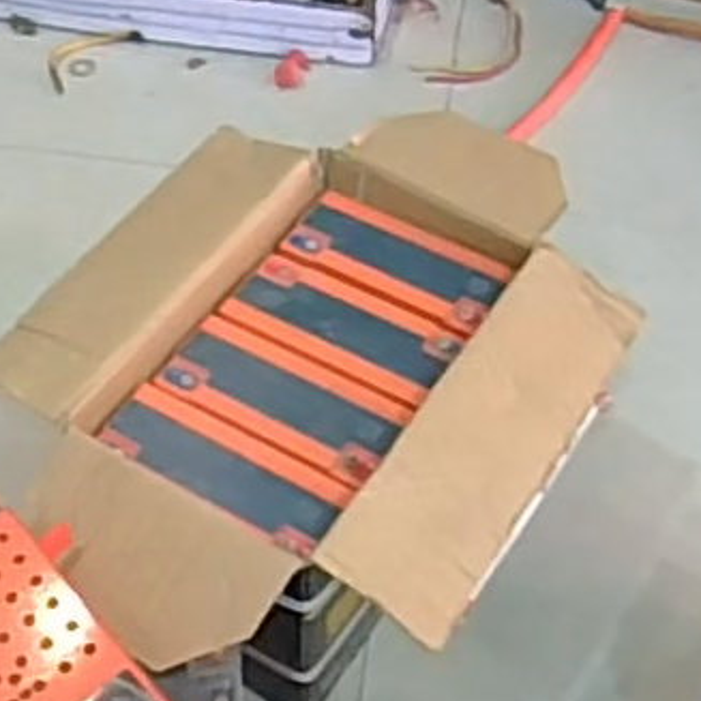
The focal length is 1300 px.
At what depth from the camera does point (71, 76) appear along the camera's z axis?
4.498 ft

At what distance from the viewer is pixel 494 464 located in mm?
843

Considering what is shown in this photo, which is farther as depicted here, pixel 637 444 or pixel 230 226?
pixel 637 444

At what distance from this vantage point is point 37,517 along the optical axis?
80.7cm

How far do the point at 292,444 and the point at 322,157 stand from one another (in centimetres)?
25.4

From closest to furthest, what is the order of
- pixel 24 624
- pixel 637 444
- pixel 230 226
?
pixel 24 624 → pixel 230 226 → pixel 637 444

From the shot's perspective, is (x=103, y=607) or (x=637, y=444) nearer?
(x=103, y=607)

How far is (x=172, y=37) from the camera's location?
1403 millimetres

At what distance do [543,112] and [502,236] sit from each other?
0.433m

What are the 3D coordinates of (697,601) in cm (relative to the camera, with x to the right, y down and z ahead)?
(25.6, 18.4, 98.7)

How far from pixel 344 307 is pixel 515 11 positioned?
638 millimetres

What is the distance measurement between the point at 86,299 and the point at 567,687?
17.42 inches

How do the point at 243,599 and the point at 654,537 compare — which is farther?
the point at 654,537

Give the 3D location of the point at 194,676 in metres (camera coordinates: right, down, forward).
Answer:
(-0.092, 0.189, 0.769)

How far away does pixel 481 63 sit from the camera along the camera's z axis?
1402 millimetres

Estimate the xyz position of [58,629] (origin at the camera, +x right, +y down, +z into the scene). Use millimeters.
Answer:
(-161, 153, 723)

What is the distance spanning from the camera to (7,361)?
876 millimetres

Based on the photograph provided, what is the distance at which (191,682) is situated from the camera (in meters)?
0.767

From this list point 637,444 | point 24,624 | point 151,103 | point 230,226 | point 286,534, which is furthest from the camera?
point 151,103

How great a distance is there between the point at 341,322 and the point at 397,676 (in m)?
0.255

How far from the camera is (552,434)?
34.16 inches

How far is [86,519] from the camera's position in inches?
31.71

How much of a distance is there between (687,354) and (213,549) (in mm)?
530
